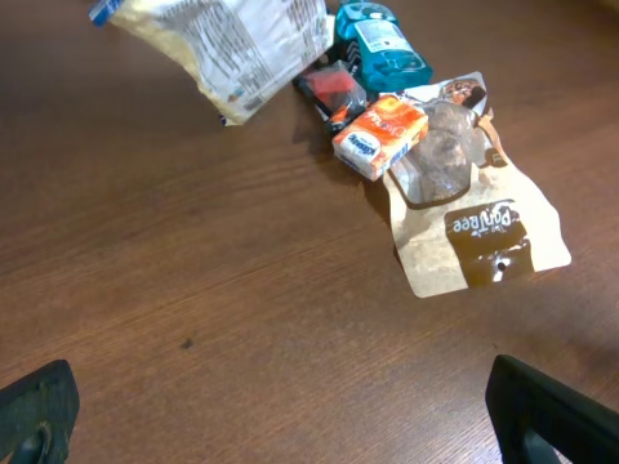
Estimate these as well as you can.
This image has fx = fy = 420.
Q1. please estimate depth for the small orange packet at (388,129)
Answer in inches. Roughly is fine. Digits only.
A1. 15

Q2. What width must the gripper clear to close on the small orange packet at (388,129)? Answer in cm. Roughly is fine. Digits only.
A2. 5

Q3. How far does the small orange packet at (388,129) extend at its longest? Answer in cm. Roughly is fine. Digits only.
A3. 8

